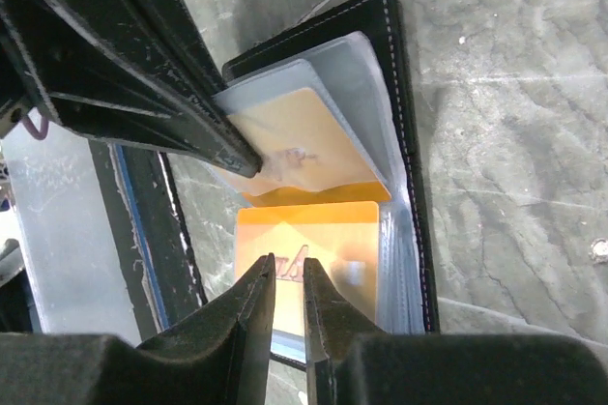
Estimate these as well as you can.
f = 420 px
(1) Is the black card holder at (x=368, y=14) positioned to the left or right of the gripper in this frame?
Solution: right
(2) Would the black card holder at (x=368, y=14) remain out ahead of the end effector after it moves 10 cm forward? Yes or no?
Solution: no
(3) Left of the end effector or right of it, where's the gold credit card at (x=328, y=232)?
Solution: right
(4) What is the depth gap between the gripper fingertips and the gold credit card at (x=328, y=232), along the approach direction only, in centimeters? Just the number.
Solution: 1.9
